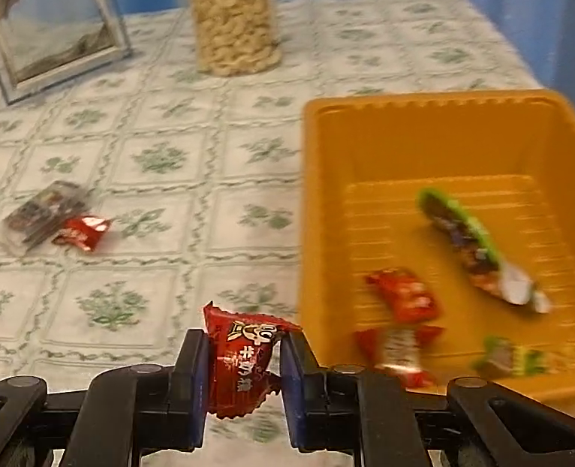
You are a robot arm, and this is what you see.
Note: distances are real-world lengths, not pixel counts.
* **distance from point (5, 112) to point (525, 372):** 0.607 meters
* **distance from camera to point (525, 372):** 0.276 meters
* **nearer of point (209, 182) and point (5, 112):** Point (209, 182)
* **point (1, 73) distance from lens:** 0.577 meters
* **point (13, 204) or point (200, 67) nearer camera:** Point (13, 204)
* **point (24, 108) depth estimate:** 0.603 meters
